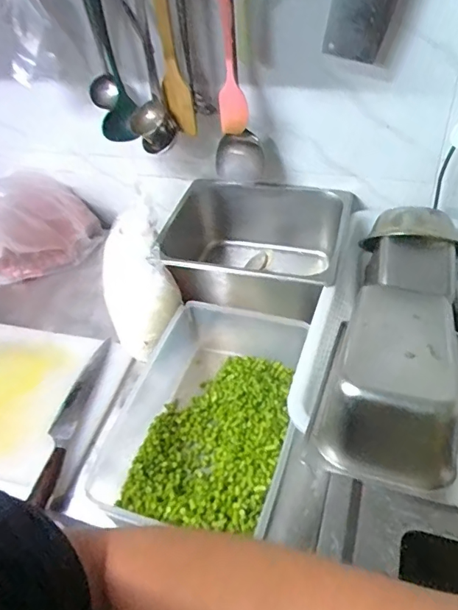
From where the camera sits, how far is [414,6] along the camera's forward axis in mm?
668

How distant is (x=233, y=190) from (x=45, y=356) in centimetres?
48.6

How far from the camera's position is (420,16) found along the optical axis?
677 millimetres

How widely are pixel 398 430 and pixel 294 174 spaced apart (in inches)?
23.74

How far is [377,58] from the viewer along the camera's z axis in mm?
717

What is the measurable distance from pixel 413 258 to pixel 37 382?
66.8 cm

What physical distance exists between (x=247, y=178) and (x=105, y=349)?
432 mm

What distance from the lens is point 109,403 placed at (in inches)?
32.22

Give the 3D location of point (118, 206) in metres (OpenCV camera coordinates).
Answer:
(-0.265, -0.238, 1.156)

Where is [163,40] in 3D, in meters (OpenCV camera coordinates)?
(-0.107, -0.430, 0.765)

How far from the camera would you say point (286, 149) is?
2.987 ft

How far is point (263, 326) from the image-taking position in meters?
0.837

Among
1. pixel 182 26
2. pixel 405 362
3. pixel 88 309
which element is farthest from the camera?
pixel 88 309

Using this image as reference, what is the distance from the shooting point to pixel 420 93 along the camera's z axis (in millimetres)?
765

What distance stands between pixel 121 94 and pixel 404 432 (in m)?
0.744

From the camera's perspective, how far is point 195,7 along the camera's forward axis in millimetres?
748

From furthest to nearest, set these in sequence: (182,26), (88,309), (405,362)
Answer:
1. (88,309)
2. (182,26)
3. (405,362)

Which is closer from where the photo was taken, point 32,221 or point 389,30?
point 389,30

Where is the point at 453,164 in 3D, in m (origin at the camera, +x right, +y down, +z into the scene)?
(0.390, -0.244, 0.817)

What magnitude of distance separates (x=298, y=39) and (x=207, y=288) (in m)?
0.438

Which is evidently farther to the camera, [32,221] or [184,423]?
[32,221]

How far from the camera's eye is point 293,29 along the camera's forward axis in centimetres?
74.4

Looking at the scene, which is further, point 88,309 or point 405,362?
point 88,309
